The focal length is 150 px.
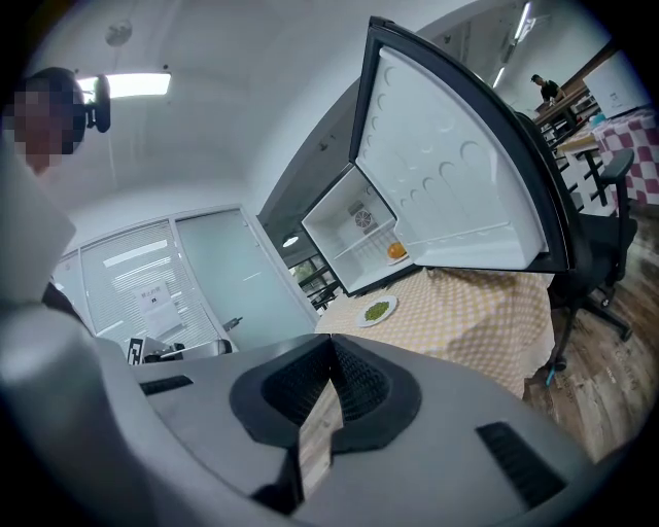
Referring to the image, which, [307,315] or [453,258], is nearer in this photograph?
[453,258]

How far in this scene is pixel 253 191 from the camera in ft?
6.607

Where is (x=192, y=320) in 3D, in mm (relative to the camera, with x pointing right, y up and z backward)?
(-1298, -564, -1115)

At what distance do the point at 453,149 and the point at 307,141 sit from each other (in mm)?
1650

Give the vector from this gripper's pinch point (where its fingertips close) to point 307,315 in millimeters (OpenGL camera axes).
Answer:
(-295, -656, -1816)

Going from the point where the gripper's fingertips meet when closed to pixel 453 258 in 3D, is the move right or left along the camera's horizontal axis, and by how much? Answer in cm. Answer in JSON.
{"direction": "right", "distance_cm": 27.2}

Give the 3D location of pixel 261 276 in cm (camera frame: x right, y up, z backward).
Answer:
(-85.1, -19.5, -179.5)

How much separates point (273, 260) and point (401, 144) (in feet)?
6.335

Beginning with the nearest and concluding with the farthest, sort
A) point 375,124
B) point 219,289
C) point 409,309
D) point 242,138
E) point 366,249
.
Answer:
point 375,124, point 409,309, point 366,249, point 219,289, point 242,138

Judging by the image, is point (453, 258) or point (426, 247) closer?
point (453, 258)

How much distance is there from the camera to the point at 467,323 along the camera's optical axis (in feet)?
0.694

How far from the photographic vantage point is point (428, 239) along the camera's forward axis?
382mm

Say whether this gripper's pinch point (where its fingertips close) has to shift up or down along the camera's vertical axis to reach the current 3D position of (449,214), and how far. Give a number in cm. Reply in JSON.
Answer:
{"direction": "up", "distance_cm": 14.6}

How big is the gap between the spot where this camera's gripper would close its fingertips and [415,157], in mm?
334

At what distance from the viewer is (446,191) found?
9.34 inches

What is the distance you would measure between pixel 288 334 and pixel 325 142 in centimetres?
325.3

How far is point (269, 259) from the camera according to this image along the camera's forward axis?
1962mm

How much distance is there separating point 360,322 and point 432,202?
15.95 inches

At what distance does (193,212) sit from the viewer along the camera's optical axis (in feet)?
4.665

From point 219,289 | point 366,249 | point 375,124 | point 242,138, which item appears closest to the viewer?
point 375,124

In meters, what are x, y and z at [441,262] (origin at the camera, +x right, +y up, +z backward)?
(0.257, -0.006, -0.319)

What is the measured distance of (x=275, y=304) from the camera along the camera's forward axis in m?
1.763

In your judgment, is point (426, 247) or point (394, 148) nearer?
point (394, 148)

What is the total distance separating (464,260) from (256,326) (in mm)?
1806

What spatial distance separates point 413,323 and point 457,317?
4.07 inches

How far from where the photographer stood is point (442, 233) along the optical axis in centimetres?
31.9

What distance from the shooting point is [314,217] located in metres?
0.741
